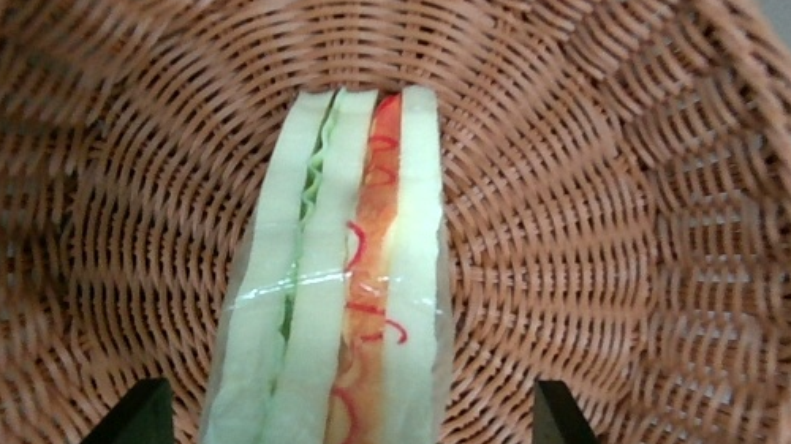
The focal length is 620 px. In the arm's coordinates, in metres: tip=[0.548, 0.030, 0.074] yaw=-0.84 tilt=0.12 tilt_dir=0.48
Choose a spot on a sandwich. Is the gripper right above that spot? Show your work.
Sandwich: pixel (342, 326)
Where the gripper would land: (357, 389)
Gap right in the picture: about -0.002 m
Gap up in the picture: about 0.023 m
Picture right, in the arm's axes = (cos(yaw), sin(yaw)) = (cos(-0.84), sin(-0.84)) = (0.667, -0.745)
Picture up, in the arm's axes = (-sin(yaw), cos(yaw)) = (0.745, 0.667)
Move = gap right * picture right + gap up * picture up = -0.002 * (0.667, -0.745) + 0.023 * (0.745, 0.667) = (0.016, 0.017) m
Goal = tip + move = (0.548, 0.030) + (0.016, 0.017) = (0.564, 0.047) m
Distance to move = sqrt(0.016^2 + 0.017^2) = 0.023 m
Lined up (within 0.02 m)? 0.023 >= 0.02, so no
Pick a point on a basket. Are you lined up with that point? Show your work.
Basket: pixel (654, 120)
Where the gripper would land: (357, 389)
Gap right in the picture: about 0.101 m
Gap up in the picture: about 0.074 m
Picture right, in the arm's axes = (cos(yaw), sin(yaw)) = (cos(-0.84), sin(-0.84)) = (0.667, -0.745)
Picture up, in the arm's axes = (-sin(yaw), cos(yaw)) = (0.745, 0.667)
Move = gap right * picture right + gap up * picture up = 0.101 * (0.667, -0.745) + 0.074 * (0.745, 0.667) = (0.122, -0.026) m
Goal = tip + move = (0.548, 0.030) + (0.122, -0.026) = (0.670, 0.004) m
Distance to move = sqrt(0.122^2 + (-0.026)^2) = 0.125 m
Lined up (within 0.02 m)? 0.125 >= 0.02, so no
